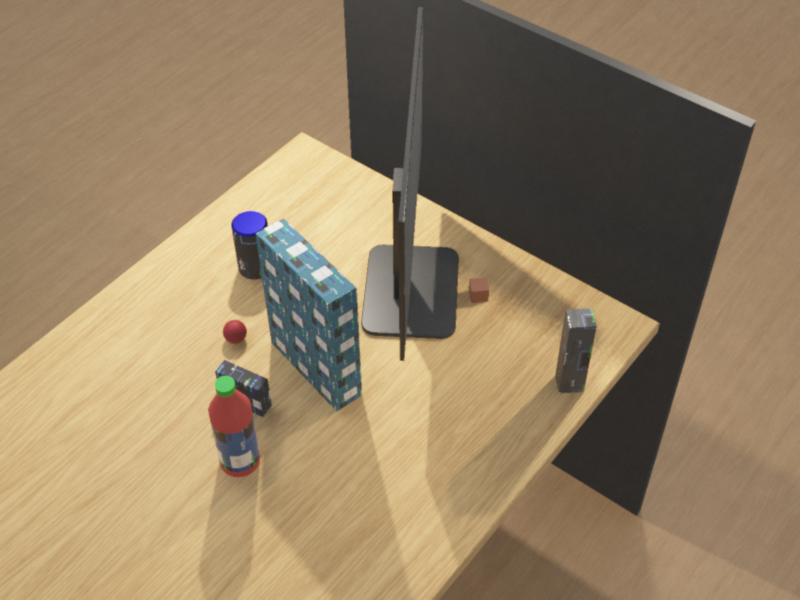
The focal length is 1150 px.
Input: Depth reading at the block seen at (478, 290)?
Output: 2.1 m
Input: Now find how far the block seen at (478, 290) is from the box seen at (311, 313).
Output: 0.4 m
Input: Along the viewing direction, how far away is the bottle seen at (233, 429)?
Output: 1.8 m
